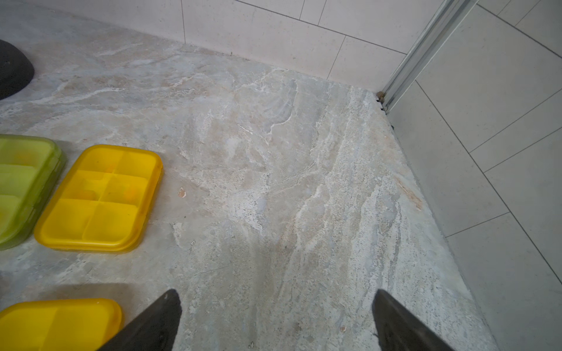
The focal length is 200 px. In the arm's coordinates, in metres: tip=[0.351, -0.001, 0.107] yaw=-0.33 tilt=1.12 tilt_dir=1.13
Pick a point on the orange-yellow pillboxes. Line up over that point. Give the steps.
Orange-yellow pillboxes: at (100, 198)
Where the gripper would land: (247, 319)
Offset right in the picture ≈ -0.141 m
Offset up in the picture ≈ 0.079 m
Picture right, in the arm's axes = (cos(yaw), sin(yaw)) = (cos(-0.33), sin(-0.33)) = (0.946, -0.324)
Picture up, in the arm's axes = (-sin(yaw), cos(yaw)) = (0.324, 0.946)
Move = offset right × picture right + offset up × picture up = -0.141 × (0.946, -0.324) + 0.079 × (0.324, 0.946) = (-0.108, 0.120) m
Target = tip + move = (0.351, -0.001) + (-0.108, 0.120) = (0.243, 0.119) m
Length of the move = √((-0.108)² + 0.120²) = 0.161 m
Lined up already (within 0.02 m)? 0.161 ≥ 0.02, so no
